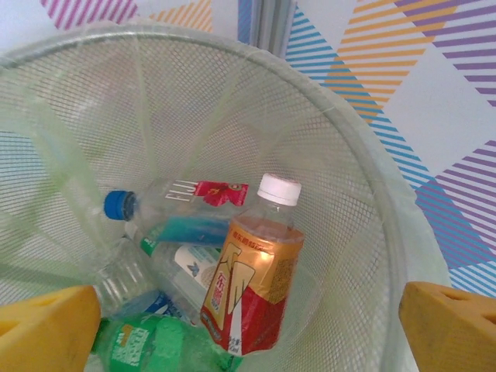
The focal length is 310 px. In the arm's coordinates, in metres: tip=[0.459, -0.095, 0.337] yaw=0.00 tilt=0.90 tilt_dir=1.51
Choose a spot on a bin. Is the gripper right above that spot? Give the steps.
Bin: pixel (353, 147)
Going straight down, the gripper lands at: (235, 318)
Error right in the image ≈ 0.058 m
Error up in the image ≈ 0.077 m
Image right, in the arm's axes = (cos(yaw), sin(yaw)) = (cos(0.00), sin(0.00)) = (1.000, 0.000)
Image up, in the arm's axes = (-sin(yaw), cos(yaw)) = (0.000, 1.000)
Move = error right · image right + error up · image up = 0.058 · (1.000, 0.000) + 0.077 · (0.000, 1.000) = (0.058, 0.077) m
Goal = tip + move = (0.459, -0.095) + (0.058, 0.077) = (0.517, -0.018) m
Distance to move = √(0.058² + 0.077²) = 0.096 m
Lined up (within 0.02 m)? 0.096 ≥ 0.02, so no
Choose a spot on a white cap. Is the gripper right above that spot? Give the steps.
White cap: pixel (280, 190)
Going straight down, the gripper lands at: (235, 318)
Error right in the image ≈ 0.030 m
Error up in the image ≈ 0.081 m
Image right, in the arm's axes = (cos(yaw), sin(yaw)) = (cos(0.00), sin(0.00)) = (1.000, 0.000)
Image up, in the arm's axes = (-sin(yaw), cos(yaw)) = (0.000, 1.000)
Move = error right · image right + error up · image up = 0.030 · (1.000, 0.000) + 0.081 · (0.000, 1.000) = (0.030, 0.081) m
Goal = tip + move = (0.459, -0.095) + (0.030, 0.081) = (0.489, -0.014) m
Distance to move = √(0.030² + 0.081²) = 0.086 m
Lined up (within 0.02 m)? 0.086 ≥ 0.02, so no
